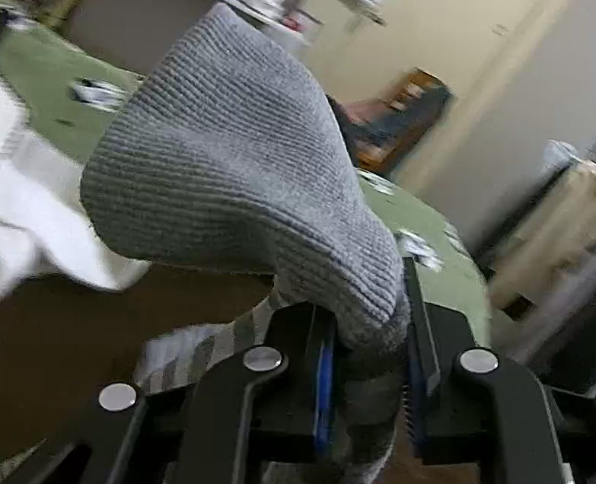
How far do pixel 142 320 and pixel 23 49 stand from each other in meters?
0.482

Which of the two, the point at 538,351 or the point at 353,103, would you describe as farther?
the point at 353,103

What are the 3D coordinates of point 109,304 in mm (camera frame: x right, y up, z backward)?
(-251, -90, -588)

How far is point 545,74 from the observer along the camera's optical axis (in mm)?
2175

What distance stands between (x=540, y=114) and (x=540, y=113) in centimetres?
1.5

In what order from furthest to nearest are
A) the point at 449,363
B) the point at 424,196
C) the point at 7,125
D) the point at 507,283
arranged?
the point at 424,196, the point at 507,283, the point at 7,125, the point at 449,363

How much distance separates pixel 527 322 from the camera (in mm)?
1361

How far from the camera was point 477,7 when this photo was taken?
211.3cm

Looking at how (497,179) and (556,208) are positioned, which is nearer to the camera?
(556,208)

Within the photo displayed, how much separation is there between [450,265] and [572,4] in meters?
2.122

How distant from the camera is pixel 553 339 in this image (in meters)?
1.305

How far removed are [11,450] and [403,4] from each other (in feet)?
7.626

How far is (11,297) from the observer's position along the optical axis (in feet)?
1.603

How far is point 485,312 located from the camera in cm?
113.0

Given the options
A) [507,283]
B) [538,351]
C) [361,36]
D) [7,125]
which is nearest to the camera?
[7,125]

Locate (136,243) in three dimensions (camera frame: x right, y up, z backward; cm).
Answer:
(-3.9, -0.1, -10.9)

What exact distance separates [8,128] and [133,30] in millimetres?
1520

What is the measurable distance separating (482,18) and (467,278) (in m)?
1.768

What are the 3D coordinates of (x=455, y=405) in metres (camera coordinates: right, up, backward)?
(0.026, -0.030, -0.075)

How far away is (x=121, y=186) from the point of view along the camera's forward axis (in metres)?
0.105

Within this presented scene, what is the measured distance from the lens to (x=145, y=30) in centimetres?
182.3

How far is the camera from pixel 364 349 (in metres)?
0.101

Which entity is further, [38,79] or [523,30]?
[523,30]
